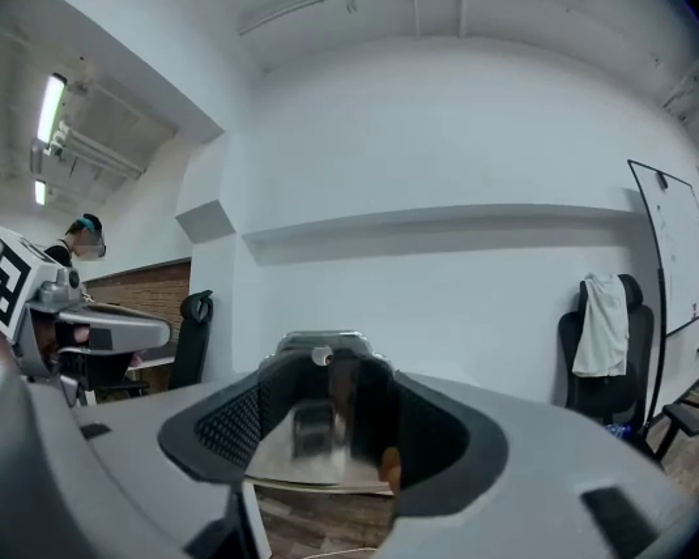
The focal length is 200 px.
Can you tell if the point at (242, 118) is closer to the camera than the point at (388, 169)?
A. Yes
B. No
B. No
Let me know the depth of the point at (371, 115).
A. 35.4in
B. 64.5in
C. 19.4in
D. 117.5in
A. 35.4in
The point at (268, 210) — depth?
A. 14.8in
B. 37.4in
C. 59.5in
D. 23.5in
B. 37.4in
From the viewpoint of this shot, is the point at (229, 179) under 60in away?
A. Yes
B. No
A. Yes
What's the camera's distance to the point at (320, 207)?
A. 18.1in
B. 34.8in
B. 34.8in
